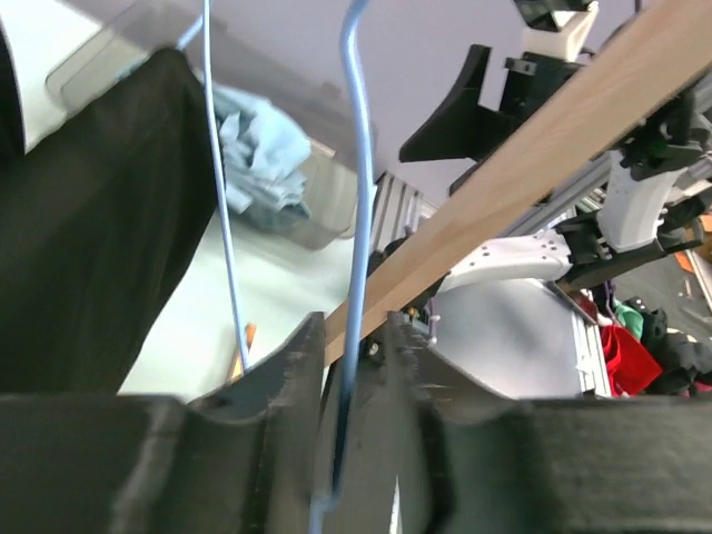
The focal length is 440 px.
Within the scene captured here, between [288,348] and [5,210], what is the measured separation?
0.134m

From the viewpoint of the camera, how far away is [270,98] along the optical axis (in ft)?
2.623

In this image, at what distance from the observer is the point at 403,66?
2.351 ft

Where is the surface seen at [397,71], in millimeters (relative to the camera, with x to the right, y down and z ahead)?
(64, -333, 726)

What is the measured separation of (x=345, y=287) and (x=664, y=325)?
3.232 ft

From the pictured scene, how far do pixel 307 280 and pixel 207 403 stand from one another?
1.878 feet

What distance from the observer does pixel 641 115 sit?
0.122 meters

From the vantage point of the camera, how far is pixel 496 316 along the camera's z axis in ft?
2.709

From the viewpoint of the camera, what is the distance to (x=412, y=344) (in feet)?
0.366

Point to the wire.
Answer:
(364, 167)

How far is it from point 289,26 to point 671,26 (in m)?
0.707

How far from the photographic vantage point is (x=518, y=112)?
36.3 centimetres

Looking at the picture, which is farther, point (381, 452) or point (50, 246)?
point (381, 452)

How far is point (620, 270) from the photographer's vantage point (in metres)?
0.599

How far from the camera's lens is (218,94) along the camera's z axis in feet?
1.806

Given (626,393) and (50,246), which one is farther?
(626,393)

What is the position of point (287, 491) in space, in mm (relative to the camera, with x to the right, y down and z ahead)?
(-12, 35, 69)

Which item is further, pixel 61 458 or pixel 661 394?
pixel 661 394
